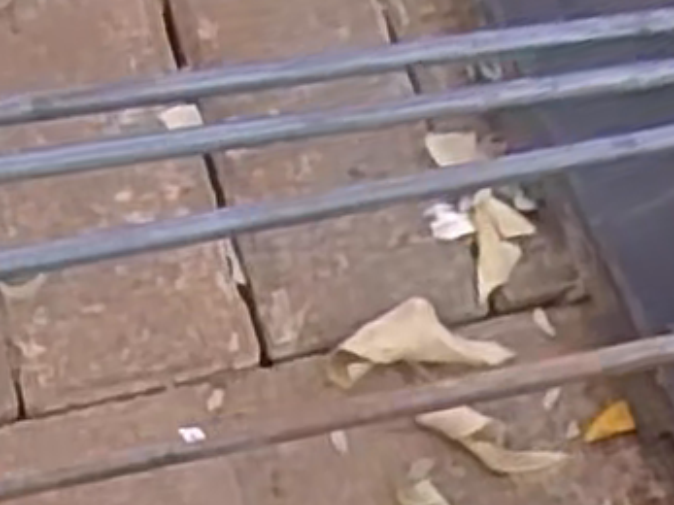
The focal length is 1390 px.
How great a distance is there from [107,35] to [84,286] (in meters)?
0.12

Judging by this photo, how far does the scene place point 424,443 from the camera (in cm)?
59.3

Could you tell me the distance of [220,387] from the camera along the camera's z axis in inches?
23.28

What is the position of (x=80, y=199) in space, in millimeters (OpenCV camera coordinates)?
(-113, -24, 608)

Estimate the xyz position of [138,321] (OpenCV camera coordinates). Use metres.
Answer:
(-0.084, 0.029, 0.591)

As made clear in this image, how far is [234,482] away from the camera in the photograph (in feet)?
1.88

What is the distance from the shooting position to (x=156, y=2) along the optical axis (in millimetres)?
650

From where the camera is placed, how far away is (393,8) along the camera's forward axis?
68.3 cm

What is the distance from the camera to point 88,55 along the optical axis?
63.4 cm

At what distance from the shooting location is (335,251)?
2.031 ft

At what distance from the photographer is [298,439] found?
1.923 feet

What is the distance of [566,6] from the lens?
0.65 metres

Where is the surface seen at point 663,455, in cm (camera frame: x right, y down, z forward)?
(13.3, 8.4, 60.9)

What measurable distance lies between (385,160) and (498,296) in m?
0.08
